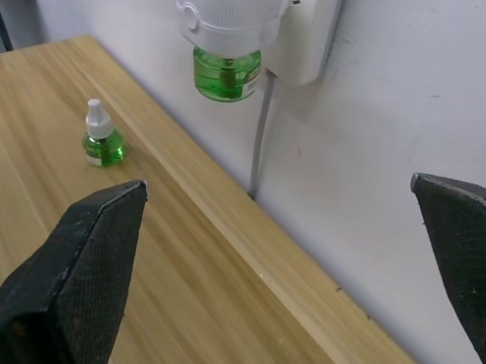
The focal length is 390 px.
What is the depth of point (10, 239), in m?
0.356
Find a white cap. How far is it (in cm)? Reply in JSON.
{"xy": [101, 126], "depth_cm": 41.1}
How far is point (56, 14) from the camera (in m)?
0.764
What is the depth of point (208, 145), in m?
0.470
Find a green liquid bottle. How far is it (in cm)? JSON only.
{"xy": [223, 79], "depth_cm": 24.2}
